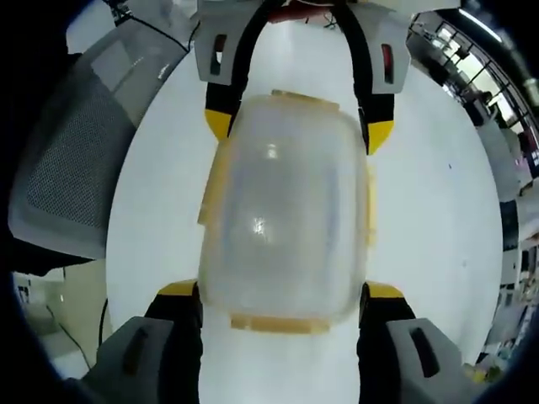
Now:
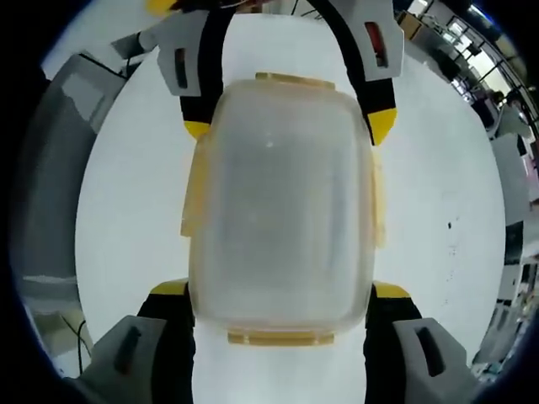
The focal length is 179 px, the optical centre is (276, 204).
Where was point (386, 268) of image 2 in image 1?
[419, 179]
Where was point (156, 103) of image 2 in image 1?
hidden
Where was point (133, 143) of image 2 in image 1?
hidden
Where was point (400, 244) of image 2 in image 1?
[422, 166]
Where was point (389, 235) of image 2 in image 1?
[414, 159]
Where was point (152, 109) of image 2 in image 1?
hidden
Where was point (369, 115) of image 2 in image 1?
on the gripper
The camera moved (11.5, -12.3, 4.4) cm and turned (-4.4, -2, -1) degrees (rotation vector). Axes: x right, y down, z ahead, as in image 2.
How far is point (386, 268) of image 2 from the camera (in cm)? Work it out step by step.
In image 1: (419, 179)
Lens distortion: too large to triangulate
Depth: about 16.1 cm
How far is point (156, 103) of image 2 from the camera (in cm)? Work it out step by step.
In image 1: hidden, so can't triangulate
Depth: about 18.1 cm
